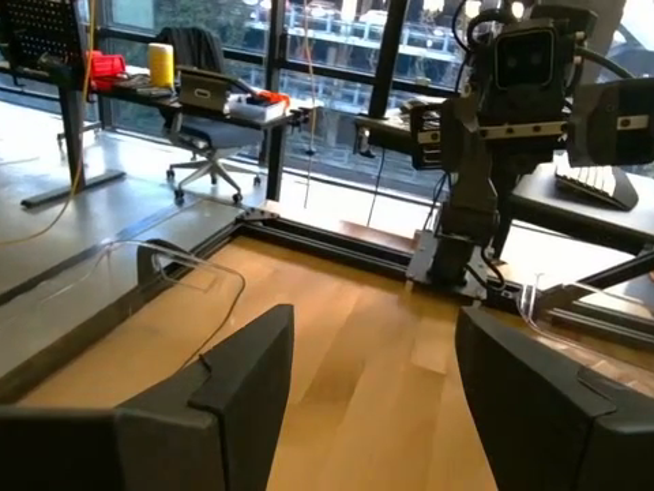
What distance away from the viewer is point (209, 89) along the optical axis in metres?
2.153

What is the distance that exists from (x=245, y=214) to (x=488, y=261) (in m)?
0.445

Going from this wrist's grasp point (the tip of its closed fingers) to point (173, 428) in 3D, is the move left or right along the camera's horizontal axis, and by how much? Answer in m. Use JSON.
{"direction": "left", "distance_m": 0.029}

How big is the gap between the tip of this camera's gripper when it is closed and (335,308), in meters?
0.537

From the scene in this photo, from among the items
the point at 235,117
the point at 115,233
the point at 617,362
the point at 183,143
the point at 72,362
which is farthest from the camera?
the point at 183,143

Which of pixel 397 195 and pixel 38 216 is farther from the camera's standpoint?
pixel 397 195

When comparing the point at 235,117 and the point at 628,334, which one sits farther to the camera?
the point at 235,117

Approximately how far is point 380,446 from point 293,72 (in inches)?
136.72

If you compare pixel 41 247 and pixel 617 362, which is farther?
pixel 41 247

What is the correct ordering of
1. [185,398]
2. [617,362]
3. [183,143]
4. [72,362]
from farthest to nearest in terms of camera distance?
[183,143] → [617,362] → [72,362] → [185,398]

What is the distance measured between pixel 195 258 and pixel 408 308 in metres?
0.335

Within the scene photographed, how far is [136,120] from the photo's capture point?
3.944 m

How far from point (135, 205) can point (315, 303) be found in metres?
2.787

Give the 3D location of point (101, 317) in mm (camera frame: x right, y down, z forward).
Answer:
(-266, 84, 521)

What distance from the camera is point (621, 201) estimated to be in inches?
41.37

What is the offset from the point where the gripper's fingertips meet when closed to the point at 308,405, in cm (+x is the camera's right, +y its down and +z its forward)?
(-3.2, 15.3, 36.4)

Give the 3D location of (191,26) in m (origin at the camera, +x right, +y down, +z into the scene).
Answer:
(-1.023, -1.654, 3.344)

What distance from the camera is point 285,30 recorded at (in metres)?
3.419

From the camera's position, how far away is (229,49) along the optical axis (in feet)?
11.794

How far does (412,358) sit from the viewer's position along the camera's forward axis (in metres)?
0.565

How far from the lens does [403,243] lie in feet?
2.728

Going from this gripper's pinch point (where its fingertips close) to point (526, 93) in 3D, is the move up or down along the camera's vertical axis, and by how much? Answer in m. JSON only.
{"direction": "up", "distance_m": 0.150}

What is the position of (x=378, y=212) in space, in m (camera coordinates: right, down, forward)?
(0.373, -0.243, 3.204)

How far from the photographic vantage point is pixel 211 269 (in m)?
0.685

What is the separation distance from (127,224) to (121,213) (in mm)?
174

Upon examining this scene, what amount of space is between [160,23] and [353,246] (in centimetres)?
370.1

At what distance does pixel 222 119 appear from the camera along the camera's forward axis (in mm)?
2152
